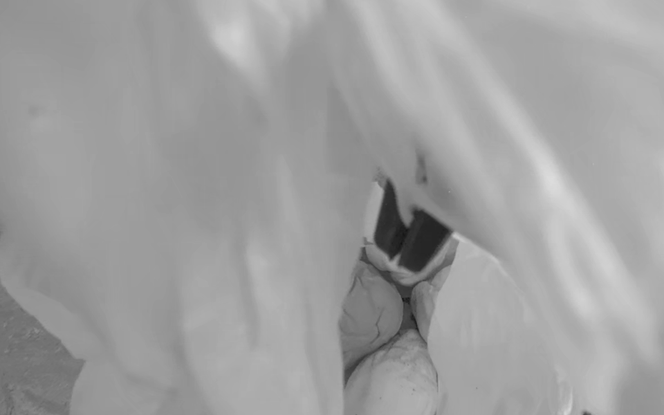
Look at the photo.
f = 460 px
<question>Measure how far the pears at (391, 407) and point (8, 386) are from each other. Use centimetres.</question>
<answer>Close to 30.2 centimeters.</answer>
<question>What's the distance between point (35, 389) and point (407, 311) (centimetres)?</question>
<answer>About 29.3 centimeters, straight-line.</answer>
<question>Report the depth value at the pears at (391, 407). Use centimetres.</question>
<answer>29.3 centimeters from the camera.</answer>
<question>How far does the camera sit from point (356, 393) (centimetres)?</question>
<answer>Point (356, 393) sits about 30.9 centimeters away.</answer>
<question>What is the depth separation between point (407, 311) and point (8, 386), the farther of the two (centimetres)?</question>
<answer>7.0 centimeters more distance.</answer>
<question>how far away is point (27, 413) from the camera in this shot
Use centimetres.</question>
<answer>Depth: 38.7 centimeters.</answer>
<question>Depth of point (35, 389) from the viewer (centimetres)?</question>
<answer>About 39.3 centimeters.</answer>
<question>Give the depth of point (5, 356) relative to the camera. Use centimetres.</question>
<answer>Estimated at 40.4 centimeters.</answer>
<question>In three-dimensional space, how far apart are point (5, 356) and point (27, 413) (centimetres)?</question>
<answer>~4.8 centimeters</answer>
